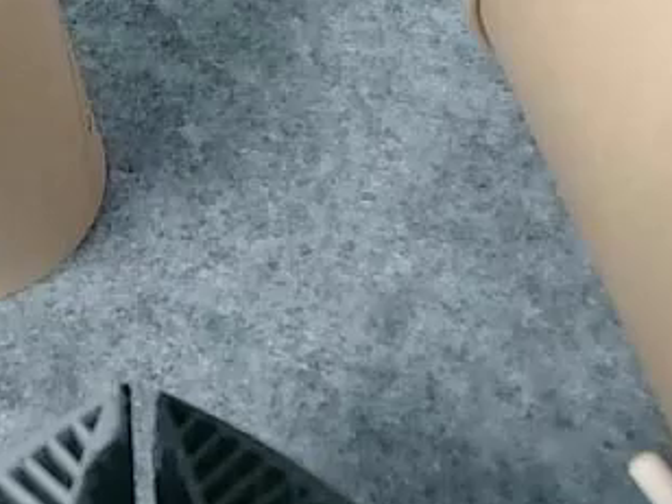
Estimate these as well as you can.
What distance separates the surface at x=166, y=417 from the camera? about 118 mm
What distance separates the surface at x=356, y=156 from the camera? about 170 mm
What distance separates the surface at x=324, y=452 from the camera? about 153 mm
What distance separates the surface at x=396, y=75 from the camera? about 174 mm
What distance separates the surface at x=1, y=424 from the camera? about 158 mm
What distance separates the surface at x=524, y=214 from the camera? about 164 mm
